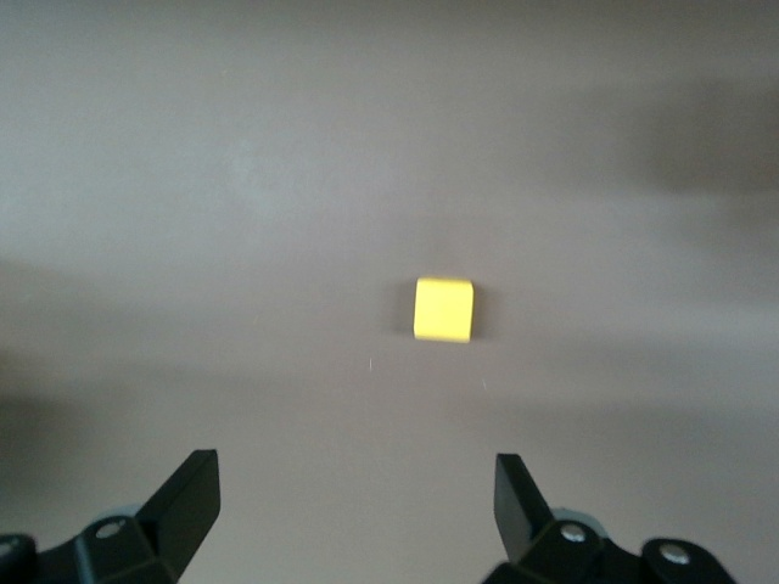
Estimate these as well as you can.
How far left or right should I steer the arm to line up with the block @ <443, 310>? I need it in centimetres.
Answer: right by 5.8 cm
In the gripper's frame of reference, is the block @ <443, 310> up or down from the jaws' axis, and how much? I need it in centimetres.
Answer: up by 1.6 cm
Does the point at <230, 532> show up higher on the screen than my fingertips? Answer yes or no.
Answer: no
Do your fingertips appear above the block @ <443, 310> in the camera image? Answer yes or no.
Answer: no
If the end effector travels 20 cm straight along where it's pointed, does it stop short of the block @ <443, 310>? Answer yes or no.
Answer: yes
